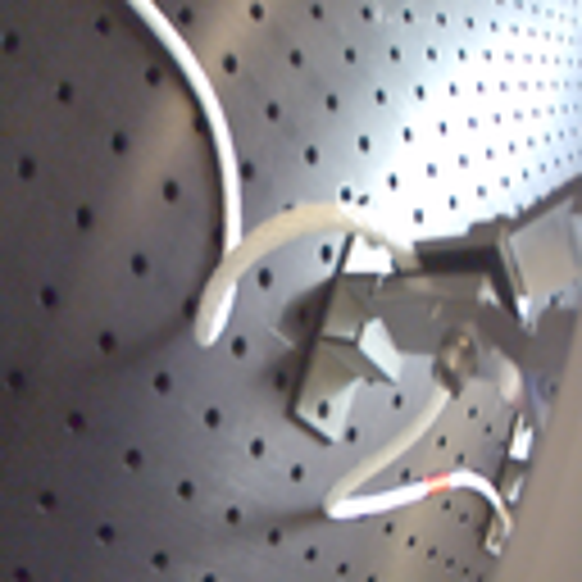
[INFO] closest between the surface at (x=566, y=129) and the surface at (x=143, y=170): the surface at (x=143, y=170)
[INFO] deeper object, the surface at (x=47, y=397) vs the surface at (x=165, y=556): the surface at (x=165, y=556)
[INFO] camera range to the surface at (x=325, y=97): 0.221m
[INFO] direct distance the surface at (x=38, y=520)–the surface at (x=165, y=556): 0.054m
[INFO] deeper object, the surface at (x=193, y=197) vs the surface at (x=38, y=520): the surface at (x=193, y=197)
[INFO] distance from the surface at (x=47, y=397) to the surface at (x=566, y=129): 0.448m
